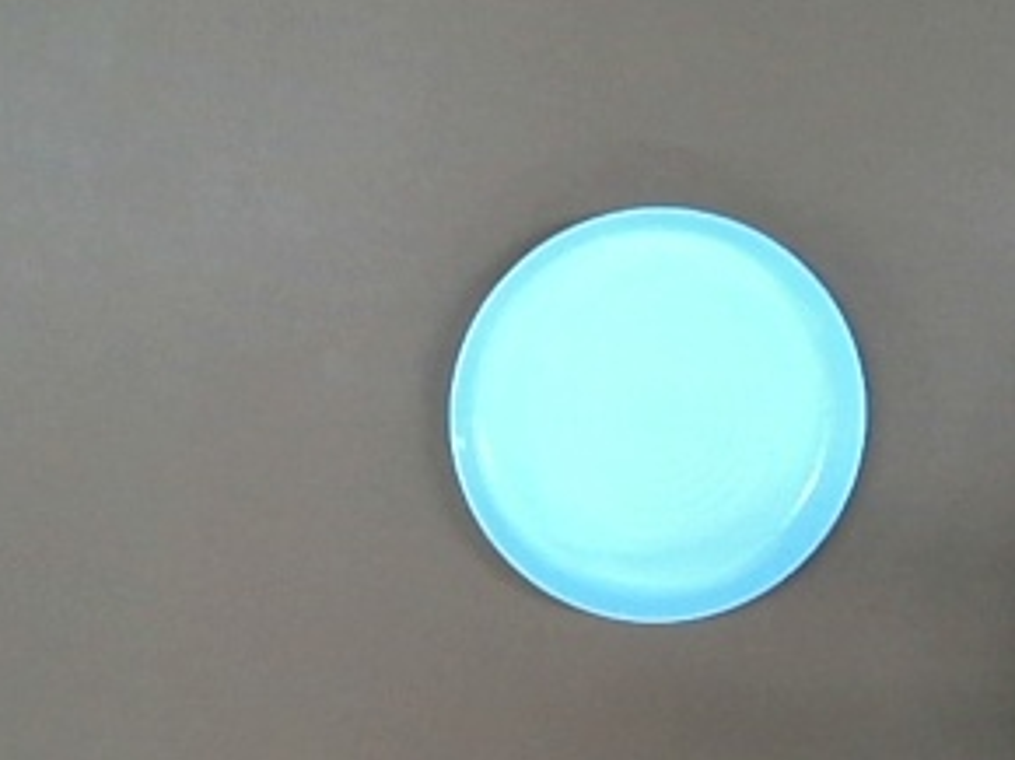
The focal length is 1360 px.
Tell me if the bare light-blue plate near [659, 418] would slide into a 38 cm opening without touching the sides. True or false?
True.

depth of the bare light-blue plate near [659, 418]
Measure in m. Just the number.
0.62

